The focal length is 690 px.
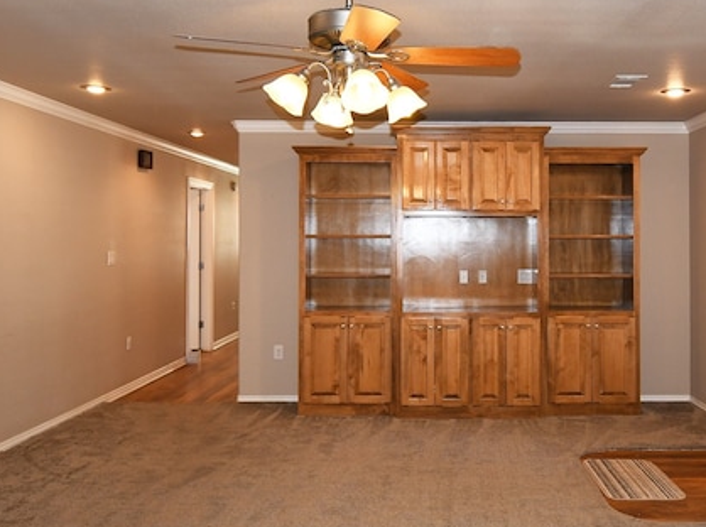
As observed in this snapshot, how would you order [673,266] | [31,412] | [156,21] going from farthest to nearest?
[673,266] → [31,412] → [156,21]

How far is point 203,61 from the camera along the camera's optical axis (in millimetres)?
4050

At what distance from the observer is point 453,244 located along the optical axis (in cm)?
614

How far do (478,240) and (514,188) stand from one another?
2.32 feet

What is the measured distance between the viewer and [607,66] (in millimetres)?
4125

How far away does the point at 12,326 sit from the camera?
491cm

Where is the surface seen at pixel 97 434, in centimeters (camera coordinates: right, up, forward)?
(-191, -128, 525)

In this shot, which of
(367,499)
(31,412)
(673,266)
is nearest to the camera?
(367,499)

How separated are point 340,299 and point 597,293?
2.30m

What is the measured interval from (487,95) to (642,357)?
2867mm

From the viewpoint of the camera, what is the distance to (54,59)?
4054 millimetres

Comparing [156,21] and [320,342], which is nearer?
[156,21]

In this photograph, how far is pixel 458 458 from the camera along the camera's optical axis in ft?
15.2

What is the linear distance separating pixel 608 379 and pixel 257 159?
140 inches

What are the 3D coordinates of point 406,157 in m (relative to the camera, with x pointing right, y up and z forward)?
(0.44, 0.87, 5.62)

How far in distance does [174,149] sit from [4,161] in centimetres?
308

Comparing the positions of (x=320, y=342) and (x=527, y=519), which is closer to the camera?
(x=527, y=519)

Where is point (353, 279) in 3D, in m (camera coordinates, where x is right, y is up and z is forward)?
(0.01, -0.14, 6.19)

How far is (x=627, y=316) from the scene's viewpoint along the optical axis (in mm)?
5661

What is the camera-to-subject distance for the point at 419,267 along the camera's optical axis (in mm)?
6157

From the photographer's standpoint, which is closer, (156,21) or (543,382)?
(156,21)

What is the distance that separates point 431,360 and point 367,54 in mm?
3504

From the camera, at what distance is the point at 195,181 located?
8.48 metres
